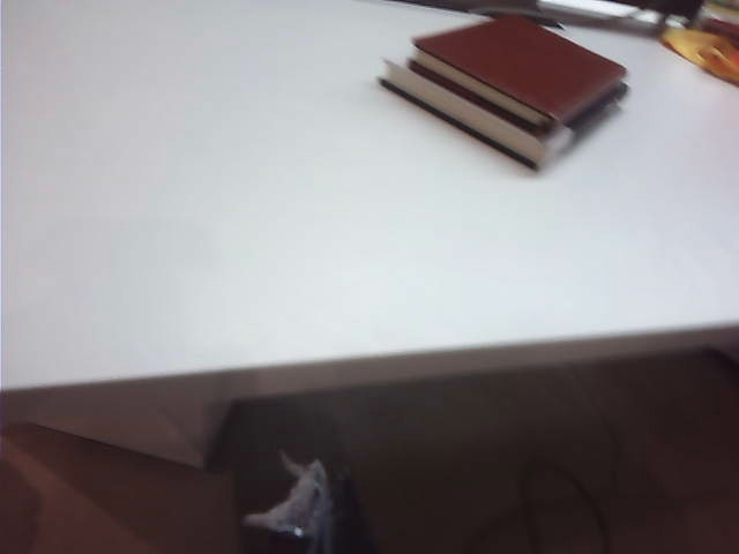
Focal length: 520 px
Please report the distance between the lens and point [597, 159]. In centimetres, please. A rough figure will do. 49
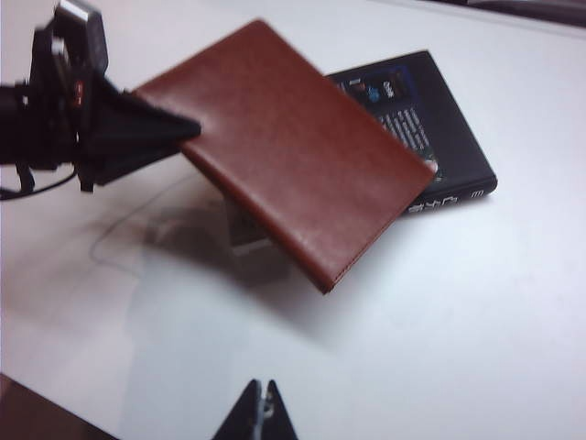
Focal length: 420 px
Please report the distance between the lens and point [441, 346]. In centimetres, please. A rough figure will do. 34
